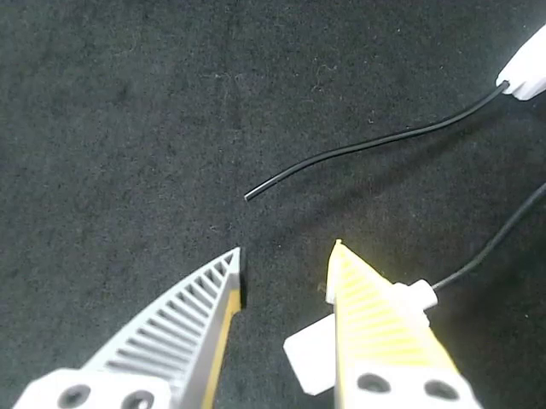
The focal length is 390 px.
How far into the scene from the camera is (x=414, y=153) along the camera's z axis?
0.180 metres

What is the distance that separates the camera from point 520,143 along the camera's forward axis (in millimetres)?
178

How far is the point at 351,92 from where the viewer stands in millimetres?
193

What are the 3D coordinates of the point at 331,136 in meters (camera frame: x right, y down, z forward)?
(0.033, -0.030, 0.187)

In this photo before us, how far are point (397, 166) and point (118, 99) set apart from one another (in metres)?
0.146

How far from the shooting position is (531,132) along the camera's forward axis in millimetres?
179

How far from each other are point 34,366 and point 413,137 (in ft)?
0.645

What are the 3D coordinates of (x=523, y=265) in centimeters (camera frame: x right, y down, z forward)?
(10.7, 2.7, 16.1)

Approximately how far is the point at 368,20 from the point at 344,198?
0.332 feet

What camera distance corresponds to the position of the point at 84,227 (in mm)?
184

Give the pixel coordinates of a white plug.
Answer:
(312, 357)

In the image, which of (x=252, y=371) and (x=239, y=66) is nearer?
(x=252, y=371)

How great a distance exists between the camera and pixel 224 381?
0.514 feet

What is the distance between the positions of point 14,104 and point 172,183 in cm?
10.3

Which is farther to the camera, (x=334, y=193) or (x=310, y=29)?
(x=310, y=29)

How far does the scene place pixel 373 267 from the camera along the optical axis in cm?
16.6

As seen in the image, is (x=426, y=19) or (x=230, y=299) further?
(x=426, y=19)

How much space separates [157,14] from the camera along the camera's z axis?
8.69 inches
